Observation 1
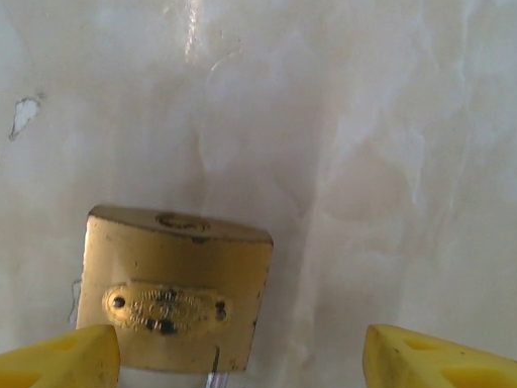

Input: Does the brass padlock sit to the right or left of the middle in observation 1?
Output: left
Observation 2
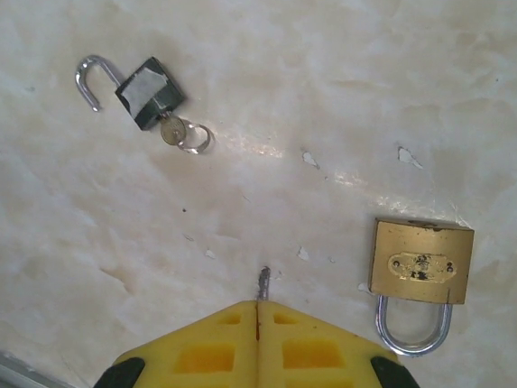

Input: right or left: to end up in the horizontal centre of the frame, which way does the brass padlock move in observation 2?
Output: left
